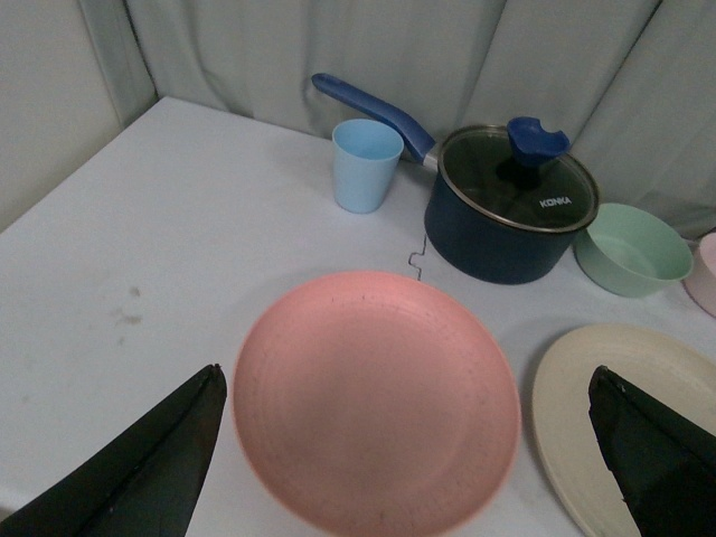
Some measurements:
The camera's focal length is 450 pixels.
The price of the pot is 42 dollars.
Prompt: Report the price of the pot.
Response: 42 dollars

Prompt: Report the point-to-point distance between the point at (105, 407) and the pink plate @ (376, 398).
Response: It's about 20.9 centimetres.

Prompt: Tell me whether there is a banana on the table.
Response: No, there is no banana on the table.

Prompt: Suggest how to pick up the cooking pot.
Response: Grip it by its long handle.

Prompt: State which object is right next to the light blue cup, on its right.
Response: The dark blue pot with a glass lid is next to the cup.

